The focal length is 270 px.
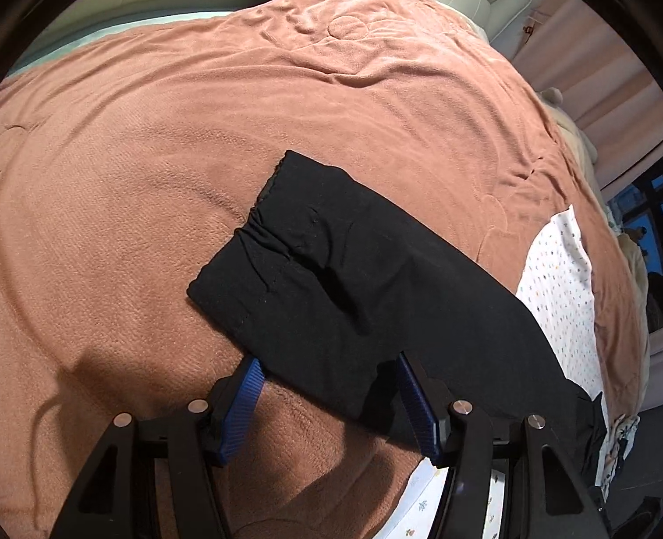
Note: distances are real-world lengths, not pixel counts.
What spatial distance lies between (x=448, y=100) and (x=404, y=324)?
0.961 ft

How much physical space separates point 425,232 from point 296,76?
17.6cm

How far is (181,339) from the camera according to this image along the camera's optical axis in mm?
91

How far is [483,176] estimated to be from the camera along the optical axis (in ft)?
0.94

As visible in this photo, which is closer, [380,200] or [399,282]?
[399,282]

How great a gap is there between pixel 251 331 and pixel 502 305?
186 millimetres

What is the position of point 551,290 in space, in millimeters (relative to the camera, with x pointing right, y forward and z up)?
(339, 315, -26)

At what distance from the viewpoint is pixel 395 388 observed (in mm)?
119

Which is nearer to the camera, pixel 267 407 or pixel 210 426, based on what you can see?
pixel 210 426

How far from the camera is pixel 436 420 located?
0.07m

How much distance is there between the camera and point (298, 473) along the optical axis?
3.58 inches

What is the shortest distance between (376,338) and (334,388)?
0.105 feet

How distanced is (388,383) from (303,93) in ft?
0.71

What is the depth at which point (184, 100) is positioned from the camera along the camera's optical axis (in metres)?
0.13

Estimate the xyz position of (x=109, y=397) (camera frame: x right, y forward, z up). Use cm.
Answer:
(-8.4, 6.8, -4.7)

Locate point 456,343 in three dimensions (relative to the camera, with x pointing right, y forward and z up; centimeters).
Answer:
(7.5, 14.6, -4.3)

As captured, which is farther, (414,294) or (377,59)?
(377,59)

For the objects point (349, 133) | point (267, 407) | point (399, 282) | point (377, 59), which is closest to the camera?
point (267, 407)

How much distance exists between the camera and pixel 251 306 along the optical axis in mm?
106

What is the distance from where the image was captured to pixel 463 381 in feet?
0.46

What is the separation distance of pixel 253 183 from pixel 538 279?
37.2 centimetres

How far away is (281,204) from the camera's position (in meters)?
0.13

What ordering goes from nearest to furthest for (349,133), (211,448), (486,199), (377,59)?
(211,448)
(349,133)
(377,59)
(486,199)
